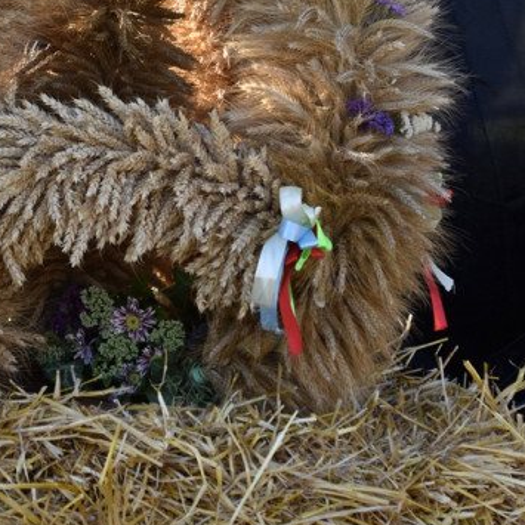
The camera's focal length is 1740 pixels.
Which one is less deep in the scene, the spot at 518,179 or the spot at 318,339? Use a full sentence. Between the spot at 518,179 and the spot at 318,339, the lens is nearest to the spot at 318,339.
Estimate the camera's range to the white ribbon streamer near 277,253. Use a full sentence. Measured from the camera, the white ribbon streamer near 277,253 is 2.19 metres away.
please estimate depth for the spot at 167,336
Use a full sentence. The estimated depth of the spot at 167,336 from the camera is 2.44 metres.
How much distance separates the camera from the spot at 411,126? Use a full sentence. From the lens, the spot at 411,126 is about 2.30 metres away.
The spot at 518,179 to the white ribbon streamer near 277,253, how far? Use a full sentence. The segment joining the spot at 518,179 and the white ribbon streamer near 277,253 has a length of 1.04 metres.
